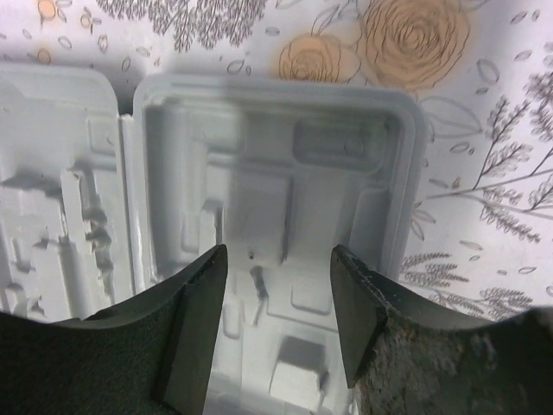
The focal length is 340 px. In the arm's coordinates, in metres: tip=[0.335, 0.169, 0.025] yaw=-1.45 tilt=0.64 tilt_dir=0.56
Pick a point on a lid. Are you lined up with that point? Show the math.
Lid: pixel (277, 170)
Spot straight below the gripper: (285, 244)
Offset right in the image: about -0.004 m
Offset up in the image: about 0.035 m
Image right, in the arm's axes = (cos(yaw), sin(yaw)) = (cos(-1.45), sin(-1.45)) = (0.121, -0.993)
Image up, in the arm's axes = (-sin(yaw), cos(yaw)) = (0.993, 0.121)
Move = offset right * image right + offset up * image up = -0.004 * (0.121, -0.993) + 0.035 * (0.993, 0.121) = (0.034, 0.008) m
Target = tip + move = (0.335, 0.169) + (0.034, 0.008) = (0.369, 0.177) m
Length of the move = sqrt(0.034^2 + 0.008^2) = 0.035 m
Lined up (within 0.02 m)? 0.035 >= 0.02, so no
